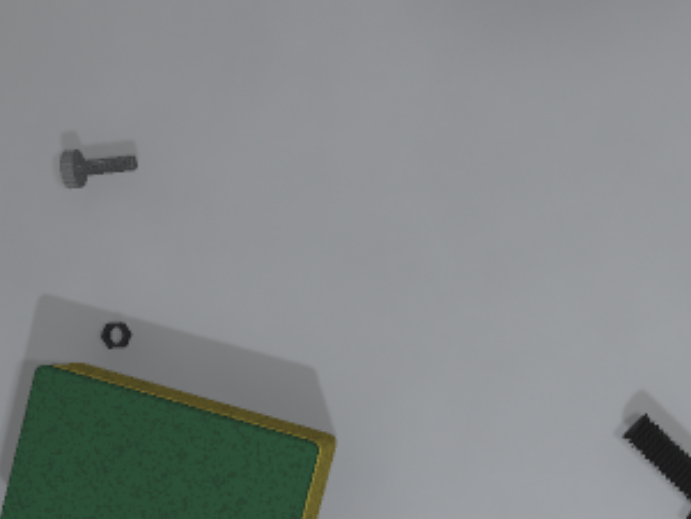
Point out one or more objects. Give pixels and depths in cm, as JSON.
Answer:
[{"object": "nut", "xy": [125, 336], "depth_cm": 46.4}, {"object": "sponge", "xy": [166, 494], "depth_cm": 42.5}]

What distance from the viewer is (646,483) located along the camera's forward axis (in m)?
0.43

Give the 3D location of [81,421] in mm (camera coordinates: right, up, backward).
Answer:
(-93, -57, -432)

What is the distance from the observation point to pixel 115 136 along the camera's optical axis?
0.47 meters

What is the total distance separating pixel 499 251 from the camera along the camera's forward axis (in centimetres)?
44.4

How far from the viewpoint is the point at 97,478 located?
43.0 centimetres

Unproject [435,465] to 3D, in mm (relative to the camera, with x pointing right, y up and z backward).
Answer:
(32, -74, -444)

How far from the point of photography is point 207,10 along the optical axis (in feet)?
1.54

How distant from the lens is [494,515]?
43.9cm

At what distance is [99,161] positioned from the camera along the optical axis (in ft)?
1.53

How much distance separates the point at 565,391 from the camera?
1.434ft
